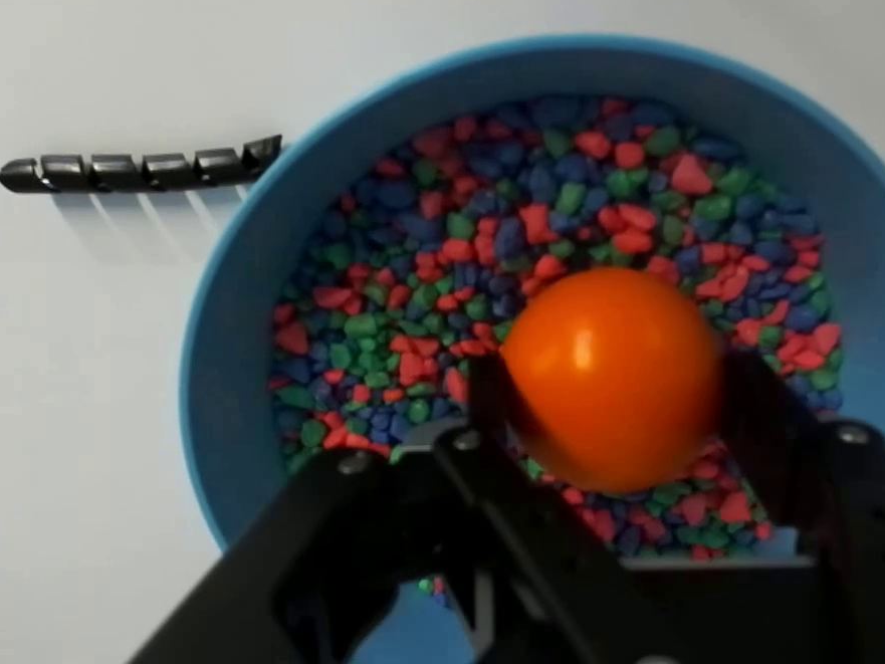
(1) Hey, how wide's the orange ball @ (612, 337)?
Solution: I'd put it at 4.5 centimeters.
